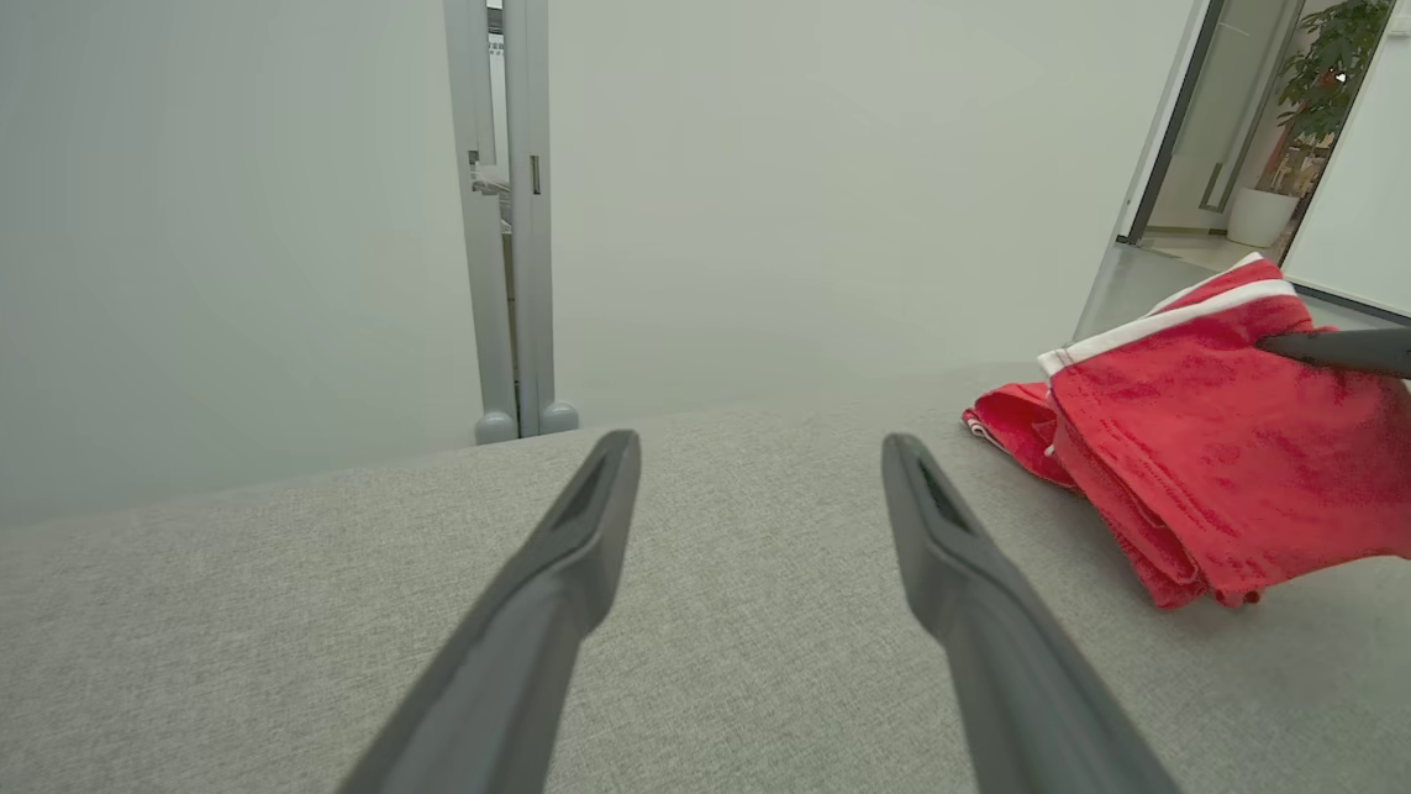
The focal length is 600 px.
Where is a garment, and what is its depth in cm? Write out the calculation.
Position in the image: (1265, 467)
Opposite edges: (1128, 556), (1307, 365)
Size in pixels = √((1307 − 1128)² + (556 − 365)²) = 262 px
Actual size ≈ 12.8 cm
Depth = focal length × actual size ÷ size in pixels = 600 × 12.8 ÷ 262 = 29.3 cm
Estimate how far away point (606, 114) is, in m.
0.573
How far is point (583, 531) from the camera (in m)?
0.080
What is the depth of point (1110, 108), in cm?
89.8
